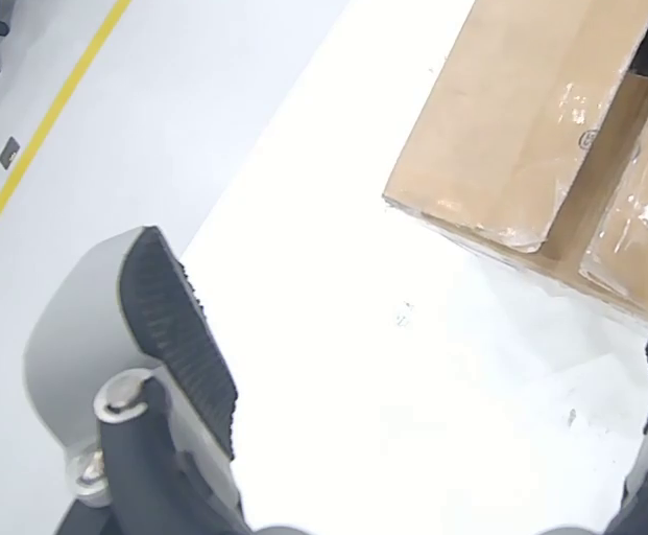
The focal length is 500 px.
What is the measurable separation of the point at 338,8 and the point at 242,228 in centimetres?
108.9

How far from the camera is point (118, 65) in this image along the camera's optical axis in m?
1.955

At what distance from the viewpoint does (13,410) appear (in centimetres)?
185.3

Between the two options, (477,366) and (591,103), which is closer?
(591,103)

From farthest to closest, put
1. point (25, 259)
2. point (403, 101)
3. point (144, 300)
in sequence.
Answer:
point (25, 259)
point (403, 101)
point (144, 300)

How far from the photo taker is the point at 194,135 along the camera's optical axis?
1635mm

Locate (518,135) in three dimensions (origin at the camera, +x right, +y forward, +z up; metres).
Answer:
(0.099, 0.241, 0.068)

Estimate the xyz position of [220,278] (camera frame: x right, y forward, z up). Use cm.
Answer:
(-11.2, 58.8, -1.2)

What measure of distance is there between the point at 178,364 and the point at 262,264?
462 mm

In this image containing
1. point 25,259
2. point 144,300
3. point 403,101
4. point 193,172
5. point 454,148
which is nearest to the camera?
point 144,300

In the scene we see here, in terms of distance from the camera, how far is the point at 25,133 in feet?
7.250

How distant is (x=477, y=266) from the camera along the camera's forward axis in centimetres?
42.0

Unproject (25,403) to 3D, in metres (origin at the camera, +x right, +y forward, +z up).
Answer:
(-0.962, 1.821, -0.441)

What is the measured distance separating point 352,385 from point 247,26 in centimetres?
145.7

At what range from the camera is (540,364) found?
37.8 centimetres

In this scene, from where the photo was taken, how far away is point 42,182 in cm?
205.7

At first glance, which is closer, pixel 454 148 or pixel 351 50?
pixel 454 148

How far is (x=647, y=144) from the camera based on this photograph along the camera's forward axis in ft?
0.630

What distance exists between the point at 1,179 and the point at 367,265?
87.30 inches

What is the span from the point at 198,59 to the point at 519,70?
5.423 feet

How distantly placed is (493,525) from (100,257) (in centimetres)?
38.4

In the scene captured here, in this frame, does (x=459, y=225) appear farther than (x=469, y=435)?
No

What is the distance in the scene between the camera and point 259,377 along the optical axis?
534mm
